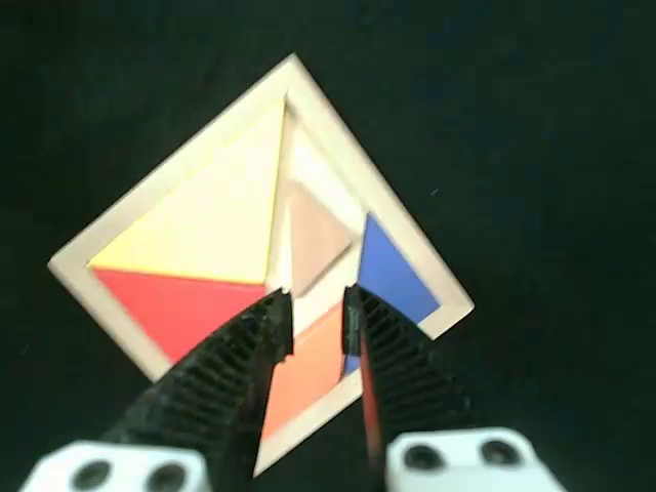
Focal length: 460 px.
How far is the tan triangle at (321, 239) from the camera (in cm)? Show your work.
Actual span ≈ 2.6 cm
Opposite edges: (290, 241), (352, 239)
Span in the image = √((352 − 290)² + (241 − 239)²) = 62 px
Depth = focal length × actual span / span in the image = 460 × 2.6 / 62 = 19.3 cm
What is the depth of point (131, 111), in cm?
17.6
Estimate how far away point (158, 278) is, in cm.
18.8
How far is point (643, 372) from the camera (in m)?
0.215
